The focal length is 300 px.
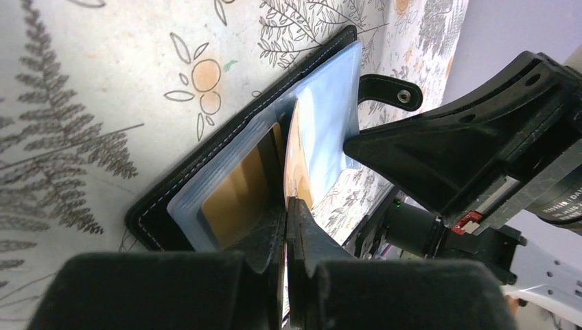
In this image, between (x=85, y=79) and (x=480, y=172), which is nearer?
(x=85, y=79)

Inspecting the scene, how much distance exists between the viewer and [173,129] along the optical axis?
0.322 feet

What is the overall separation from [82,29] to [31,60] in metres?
0.013

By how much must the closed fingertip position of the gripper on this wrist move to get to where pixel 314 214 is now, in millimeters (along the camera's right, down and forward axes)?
(19, 16, 73)

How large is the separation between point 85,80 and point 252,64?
0.203ft

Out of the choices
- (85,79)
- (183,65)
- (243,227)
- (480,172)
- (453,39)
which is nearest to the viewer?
(85,79)

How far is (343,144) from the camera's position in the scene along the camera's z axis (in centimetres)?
20.8

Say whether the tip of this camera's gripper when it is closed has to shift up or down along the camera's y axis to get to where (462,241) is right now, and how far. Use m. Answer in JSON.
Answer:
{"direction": "down", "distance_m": 0.067}

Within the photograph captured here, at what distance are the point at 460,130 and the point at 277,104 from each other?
0.110m

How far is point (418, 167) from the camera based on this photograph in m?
0.193

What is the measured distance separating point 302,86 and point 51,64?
100 mm

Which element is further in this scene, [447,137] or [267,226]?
[447,137]

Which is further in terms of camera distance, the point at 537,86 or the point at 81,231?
the point at 537,86

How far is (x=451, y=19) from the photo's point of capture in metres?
0.429

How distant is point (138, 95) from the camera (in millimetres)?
85

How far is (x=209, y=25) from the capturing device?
97 millimetres

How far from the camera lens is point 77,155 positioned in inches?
3.02

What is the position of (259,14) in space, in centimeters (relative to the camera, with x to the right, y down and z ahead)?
(-1.3, -6.0, 11.4)

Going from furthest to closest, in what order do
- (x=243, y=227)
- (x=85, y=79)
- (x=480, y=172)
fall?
(x=480, y=172), (x=243, y=227), (x=85, y=79)

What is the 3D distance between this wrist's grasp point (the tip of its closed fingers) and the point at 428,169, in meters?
0.100

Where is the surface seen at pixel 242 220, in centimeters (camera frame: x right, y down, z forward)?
(-2.3, 2.4, 13.4)

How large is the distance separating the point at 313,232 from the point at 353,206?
0.694ft

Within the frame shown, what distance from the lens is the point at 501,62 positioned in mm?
527

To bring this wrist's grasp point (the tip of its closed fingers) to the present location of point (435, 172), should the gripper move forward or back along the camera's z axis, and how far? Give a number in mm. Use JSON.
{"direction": "forward", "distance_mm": 38}

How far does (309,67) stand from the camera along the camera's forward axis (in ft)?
0.488

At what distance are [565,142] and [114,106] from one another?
0.196 m

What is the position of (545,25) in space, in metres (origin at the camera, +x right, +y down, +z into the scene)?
(0.414, -0.233, 0.479)
